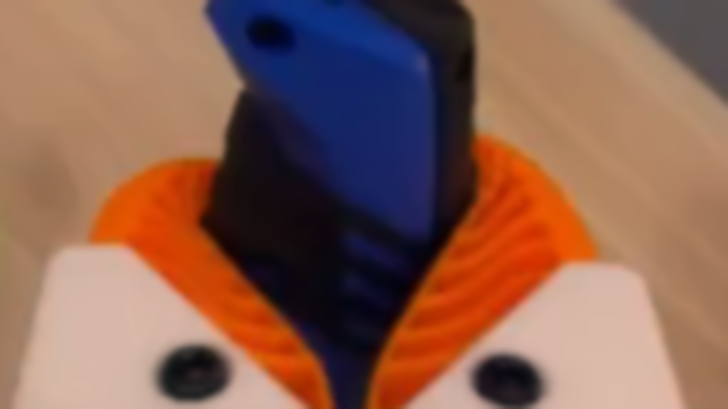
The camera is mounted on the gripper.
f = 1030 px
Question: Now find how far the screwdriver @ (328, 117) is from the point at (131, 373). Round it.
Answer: 5 cm

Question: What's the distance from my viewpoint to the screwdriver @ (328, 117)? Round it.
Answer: 16 cm

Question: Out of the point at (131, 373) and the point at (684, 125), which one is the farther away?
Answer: The point at (684, 125)

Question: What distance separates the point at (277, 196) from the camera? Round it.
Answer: 17 cm

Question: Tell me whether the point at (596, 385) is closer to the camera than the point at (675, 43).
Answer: Yes

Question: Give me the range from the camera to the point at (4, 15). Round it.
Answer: 38 cm

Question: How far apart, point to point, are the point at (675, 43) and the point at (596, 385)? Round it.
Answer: 145 cm

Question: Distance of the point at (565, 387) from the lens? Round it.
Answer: 14 cm

